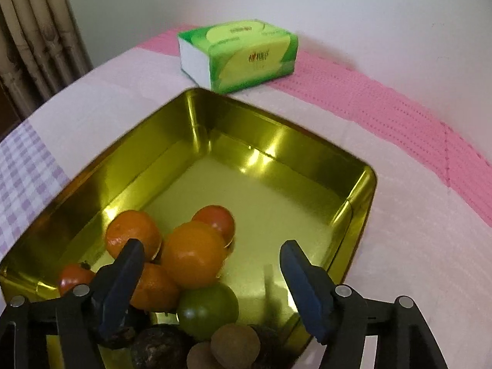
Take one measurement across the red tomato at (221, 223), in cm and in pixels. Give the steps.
Physical size ≈ 2.7 cm
Opposite edges: (201, 208), (234, 234)
Size in pixels = sqrt((234 - 201)^2 + (234 - 208)^2) = 42 px
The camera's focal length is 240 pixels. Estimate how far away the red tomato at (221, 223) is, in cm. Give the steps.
Distance = focal length * physical size / size in pixels = 240 * 2.7 / 42 = 15.4 cm
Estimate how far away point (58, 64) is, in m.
0.783
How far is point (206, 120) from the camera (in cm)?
22.7
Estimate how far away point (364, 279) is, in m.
0.139
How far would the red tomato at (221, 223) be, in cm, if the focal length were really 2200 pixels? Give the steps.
Distance = focal length * physical size / size in pixels = 2200 * 2.7 / 42 = 141.4 cm
